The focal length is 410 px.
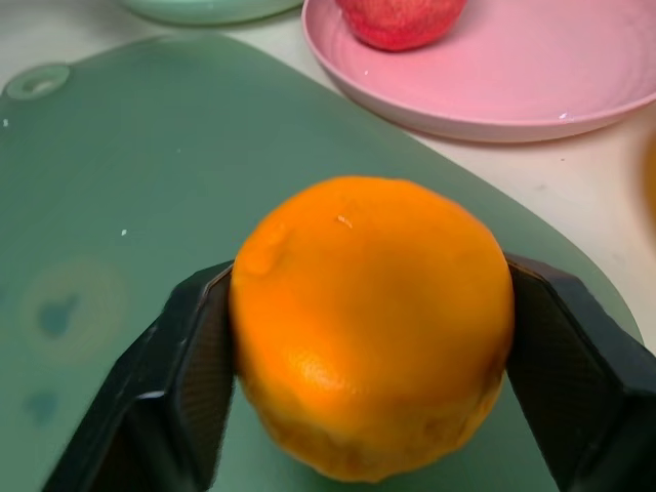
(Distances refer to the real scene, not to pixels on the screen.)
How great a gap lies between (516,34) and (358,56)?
8.9 cm

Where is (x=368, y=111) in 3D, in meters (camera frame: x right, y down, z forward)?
(0.022, -0.065, 0.198)

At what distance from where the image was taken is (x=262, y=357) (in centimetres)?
7.2

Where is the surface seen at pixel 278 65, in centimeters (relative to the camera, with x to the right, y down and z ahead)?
(-2.5, -10.0, 22.4)

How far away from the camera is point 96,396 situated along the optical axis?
6.0 cm

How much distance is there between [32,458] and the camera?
118 mm

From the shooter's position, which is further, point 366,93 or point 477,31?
point 477,31

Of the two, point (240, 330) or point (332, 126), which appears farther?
point (332, 126)

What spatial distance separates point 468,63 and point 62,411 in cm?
23.3

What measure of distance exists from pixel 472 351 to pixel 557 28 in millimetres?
231

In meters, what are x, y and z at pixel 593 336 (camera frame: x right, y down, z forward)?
(0.042, 0.014, 0.062)

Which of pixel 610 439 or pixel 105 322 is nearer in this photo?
pixel 610 439

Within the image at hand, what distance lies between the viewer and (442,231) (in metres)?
0.080

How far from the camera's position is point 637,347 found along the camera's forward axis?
60 millimetres

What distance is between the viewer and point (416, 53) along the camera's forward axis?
0.220 m

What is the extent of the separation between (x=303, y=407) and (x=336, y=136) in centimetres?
14.4

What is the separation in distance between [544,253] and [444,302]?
0.316 feet

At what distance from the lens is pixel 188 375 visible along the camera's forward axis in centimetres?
6.2

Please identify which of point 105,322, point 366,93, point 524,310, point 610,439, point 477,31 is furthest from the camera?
point 477,31

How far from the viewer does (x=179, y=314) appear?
7.0cm

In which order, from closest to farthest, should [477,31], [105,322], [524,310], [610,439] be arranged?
[610,439], [524,310], [105,322], [477,31]

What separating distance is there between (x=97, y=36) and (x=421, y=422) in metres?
0.298

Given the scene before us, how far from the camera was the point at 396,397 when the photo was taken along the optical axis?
0.215 feet
